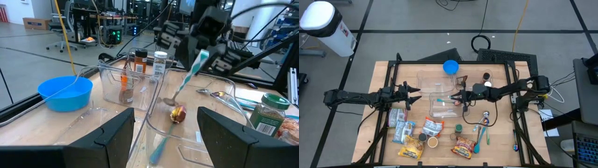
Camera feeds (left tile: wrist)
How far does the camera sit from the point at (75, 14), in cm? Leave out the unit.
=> 327.4
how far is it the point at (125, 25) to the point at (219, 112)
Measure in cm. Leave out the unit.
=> 420.7
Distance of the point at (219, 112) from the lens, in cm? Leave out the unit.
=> 43.3
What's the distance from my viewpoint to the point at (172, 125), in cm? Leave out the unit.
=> 35.6
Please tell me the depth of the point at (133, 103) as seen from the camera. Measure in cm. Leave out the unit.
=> 41.5
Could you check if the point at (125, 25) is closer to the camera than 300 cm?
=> no
